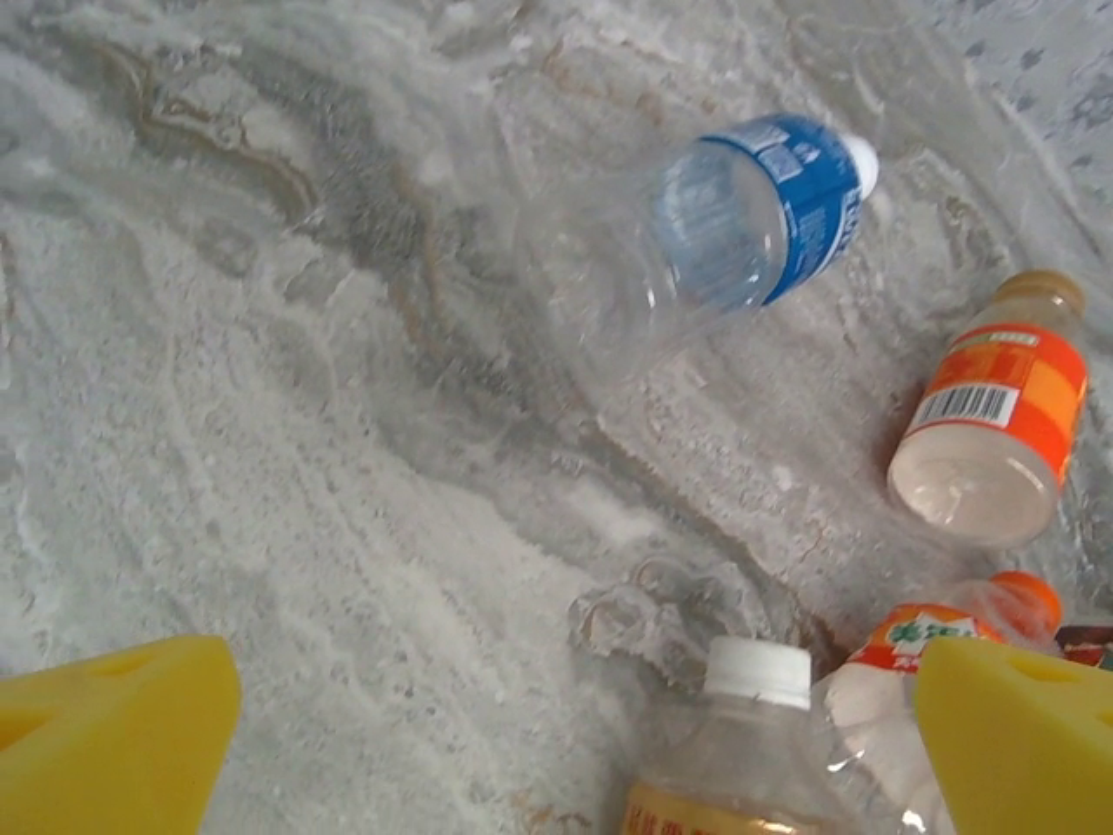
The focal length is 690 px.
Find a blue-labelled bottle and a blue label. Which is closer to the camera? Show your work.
Blue-labelled bottle: pixel (651, 253), depth ≈ 19.1 cm
Blue label: pixel (802, 155), depth ≈ 22.8 cm
Compare the depths: 19.1 < 22.8
Closer: blue-labelled bottle
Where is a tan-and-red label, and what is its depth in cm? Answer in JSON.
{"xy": [1006, 378], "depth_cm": 26.8}
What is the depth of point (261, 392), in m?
0.196
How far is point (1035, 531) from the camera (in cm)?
25.6
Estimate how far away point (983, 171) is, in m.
0.404
